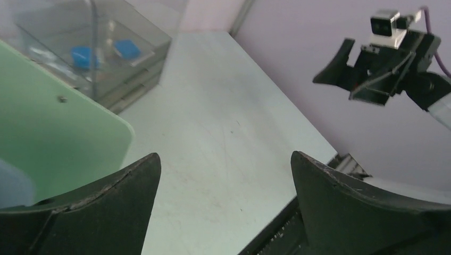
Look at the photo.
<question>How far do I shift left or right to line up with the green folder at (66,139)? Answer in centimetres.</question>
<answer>left: 15.1 centimetres</answer>
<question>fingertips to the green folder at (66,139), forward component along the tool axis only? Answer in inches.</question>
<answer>1.9 inches</answer>
